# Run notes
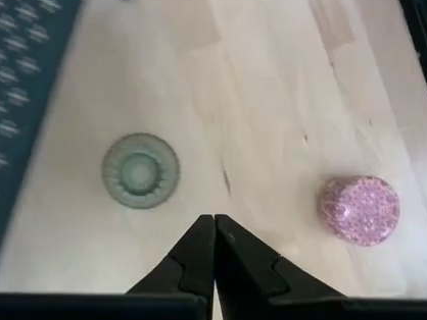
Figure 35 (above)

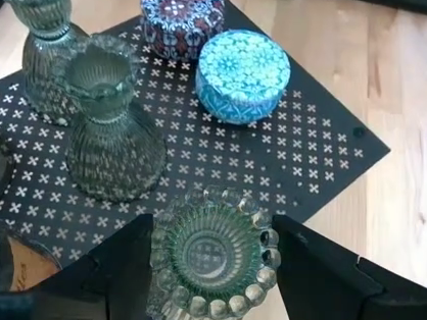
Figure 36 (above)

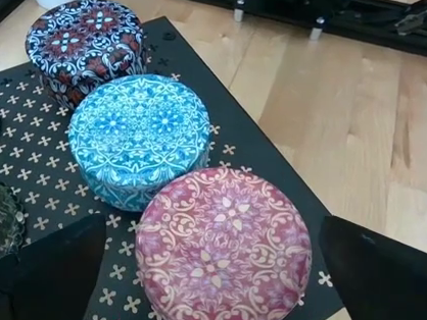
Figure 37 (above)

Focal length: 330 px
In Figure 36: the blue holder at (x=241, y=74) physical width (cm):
6.0
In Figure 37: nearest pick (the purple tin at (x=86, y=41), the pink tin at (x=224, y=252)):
pink tin
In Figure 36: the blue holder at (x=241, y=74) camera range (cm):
21.6
